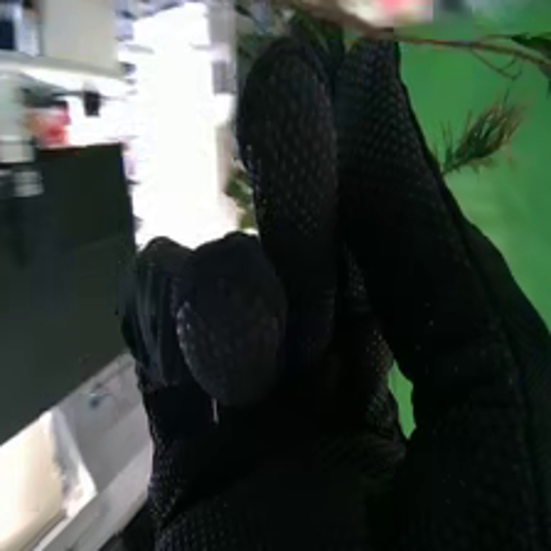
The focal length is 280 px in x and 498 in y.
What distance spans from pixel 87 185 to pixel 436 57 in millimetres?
1250

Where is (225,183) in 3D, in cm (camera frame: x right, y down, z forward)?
(-57.6, -55.0, 301.4)

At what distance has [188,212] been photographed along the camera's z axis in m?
3.140

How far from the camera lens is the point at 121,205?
827 millimetres

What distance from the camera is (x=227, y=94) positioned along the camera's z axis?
8.929 feet

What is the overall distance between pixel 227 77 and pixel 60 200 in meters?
2.248

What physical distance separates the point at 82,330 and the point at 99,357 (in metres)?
0.073

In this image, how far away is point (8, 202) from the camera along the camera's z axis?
584 millimetres

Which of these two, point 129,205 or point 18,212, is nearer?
point 18,212

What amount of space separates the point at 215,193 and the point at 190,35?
90.8 centimetres

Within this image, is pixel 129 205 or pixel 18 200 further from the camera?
pixel 129 205

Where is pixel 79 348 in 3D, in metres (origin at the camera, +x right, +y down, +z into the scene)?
(-0.532, 0.113, 0.739)

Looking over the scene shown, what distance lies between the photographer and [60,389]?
2.284 ft

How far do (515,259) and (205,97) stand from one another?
8.544 feet

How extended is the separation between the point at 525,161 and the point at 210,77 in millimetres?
2513

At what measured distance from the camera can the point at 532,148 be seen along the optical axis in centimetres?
101.1

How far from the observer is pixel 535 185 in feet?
3.363

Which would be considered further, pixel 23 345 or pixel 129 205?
pixel 129 205

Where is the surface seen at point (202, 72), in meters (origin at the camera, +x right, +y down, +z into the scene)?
(-0.757, -1.138, 2.787)

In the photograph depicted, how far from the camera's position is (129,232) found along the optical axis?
86.0cm

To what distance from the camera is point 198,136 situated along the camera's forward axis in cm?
292.7
